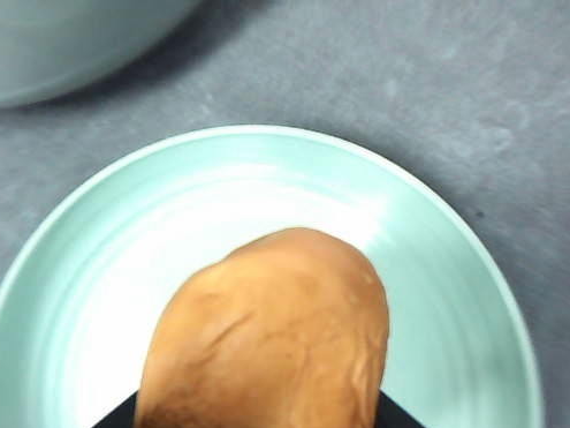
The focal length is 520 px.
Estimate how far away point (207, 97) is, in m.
0.23
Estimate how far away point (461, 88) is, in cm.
21.5
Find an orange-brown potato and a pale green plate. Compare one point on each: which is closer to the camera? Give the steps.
Orange-brown potato: at (264, 374), depth ~ 8.4 cm
Pale green plate: at (90, 283), depth ~ 21.3 cm
Compare the depths: 8.4 < 21.3
Closer: orange-brown potato
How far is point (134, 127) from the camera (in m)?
0.23
